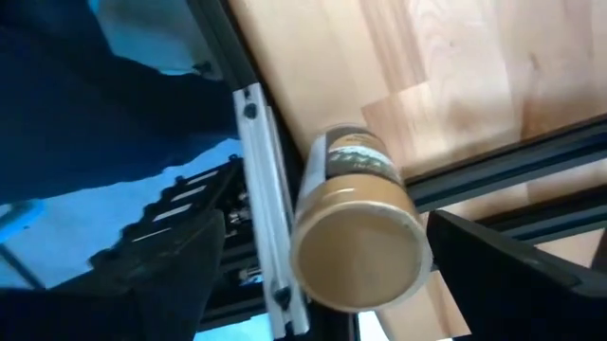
Lining up the fingers on the tan-topped jar at pixel (356, 241) means moving them 1.2 cm to the right and 1.9 cm down.
The fingertips would draw even with the tan-topped jar at pixel (356, 241) after a forward move of 1.5 cm.
